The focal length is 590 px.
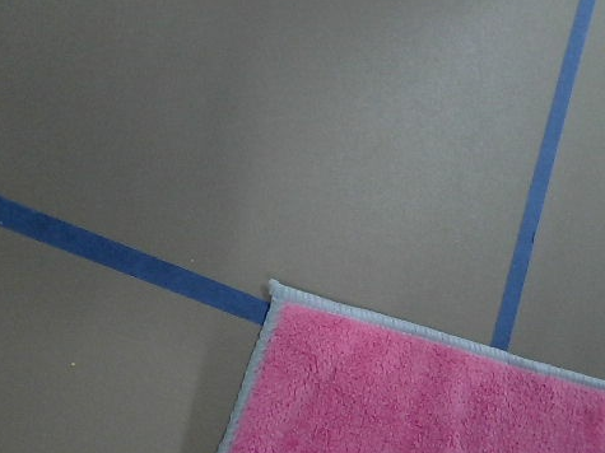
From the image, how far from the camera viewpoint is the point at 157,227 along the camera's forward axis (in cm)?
24.3

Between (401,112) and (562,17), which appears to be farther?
(562,17)

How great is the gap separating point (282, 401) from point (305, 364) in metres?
0.017

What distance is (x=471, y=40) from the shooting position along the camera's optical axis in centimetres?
30.1

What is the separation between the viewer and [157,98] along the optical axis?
250mm

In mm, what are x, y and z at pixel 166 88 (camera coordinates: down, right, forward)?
(-57, -56, 252)

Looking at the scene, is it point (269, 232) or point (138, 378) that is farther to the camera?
point (269, 232)

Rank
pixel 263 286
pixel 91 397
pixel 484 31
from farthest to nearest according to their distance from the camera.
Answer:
pixel 484 31 > pixel 263 286 > pixel 91 397

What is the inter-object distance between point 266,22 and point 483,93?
0.114 m

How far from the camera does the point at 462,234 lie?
0.930 ft

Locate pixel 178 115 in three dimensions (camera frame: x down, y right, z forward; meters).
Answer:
(-0.046, -0.051, 0.252)

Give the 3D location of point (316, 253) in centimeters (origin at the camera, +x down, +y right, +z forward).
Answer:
(1.2, 0.6, 26.1)

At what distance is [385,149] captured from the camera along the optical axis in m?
0.278

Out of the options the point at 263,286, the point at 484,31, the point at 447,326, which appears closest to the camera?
the point at 263,286

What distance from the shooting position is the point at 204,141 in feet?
0.831

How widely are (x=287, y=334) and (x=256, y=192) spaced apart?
0.203ft

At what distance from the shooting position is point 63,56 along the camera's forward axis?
0.242 m

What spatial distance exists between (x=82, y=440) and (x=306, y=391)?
0.087 meters

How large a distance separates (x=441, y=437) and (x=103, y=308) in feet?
0.512

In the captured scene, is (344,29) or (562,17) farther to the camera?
(562,17)

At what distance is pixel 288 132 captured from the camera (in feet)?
0.869

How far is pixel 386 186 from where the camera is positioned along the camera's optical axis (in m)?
0.275

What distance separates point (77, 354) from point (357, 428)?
0.118m
